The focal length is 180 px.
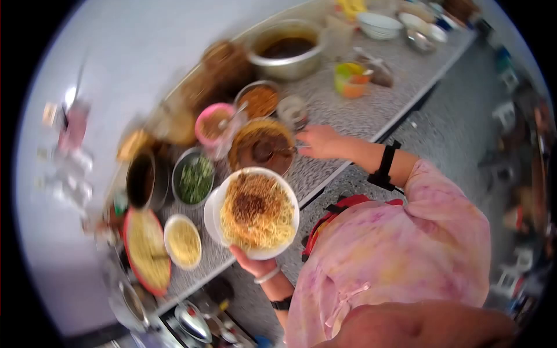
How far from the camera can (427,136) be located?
1.188 meters

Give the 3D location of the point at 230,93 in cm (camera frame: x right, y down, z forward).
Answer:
(-24.0, -36.4, 63.0)

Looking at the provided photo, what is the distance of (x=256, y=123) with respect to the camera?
52.7 centimetres

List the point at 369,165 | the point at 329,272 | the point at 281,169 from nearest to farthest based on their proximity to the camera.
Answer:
1. the point at 329,272
2. the point at 369,165
3. the point at 281,169

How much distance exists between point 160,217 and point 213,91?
1.864 ft

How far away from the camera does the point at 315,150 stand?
374 mm

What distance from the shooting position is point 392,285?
0.149 metres

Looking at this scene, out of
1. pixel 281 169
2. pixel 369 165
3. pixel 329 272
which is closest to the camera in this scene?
pixel 329 272

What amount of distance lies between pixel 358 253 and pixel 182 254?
0.581m

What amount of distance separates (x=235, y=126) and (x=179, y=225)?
39.7 centimetres

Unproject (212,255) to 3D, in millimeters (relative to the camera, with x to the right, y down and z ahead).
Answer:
(-285, 262, 575)

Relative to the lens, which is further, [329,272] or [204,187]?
[204,187]

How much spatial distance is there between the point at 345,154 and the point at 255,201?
0.651 ft

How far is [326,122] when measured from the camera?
0.559 metres

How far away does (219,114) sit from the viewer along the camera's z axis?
525mm

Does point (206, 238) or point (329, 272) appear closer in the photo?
point (329, 272)

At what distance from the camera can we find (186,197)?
0.573 metres

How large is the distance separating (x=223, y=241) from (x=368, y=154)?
36.2 cm

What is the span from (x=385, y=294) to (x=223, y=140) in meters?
0.529

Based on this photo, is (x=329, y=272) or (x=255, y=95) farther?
(x=255, y=95)

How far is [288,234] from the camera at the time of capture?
13.89 inches

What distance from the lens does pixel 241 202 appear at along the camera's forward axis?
0.334 meters

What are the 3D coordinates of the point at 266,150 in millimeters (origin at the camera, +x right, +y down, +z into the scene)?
(-70, -102, 536)
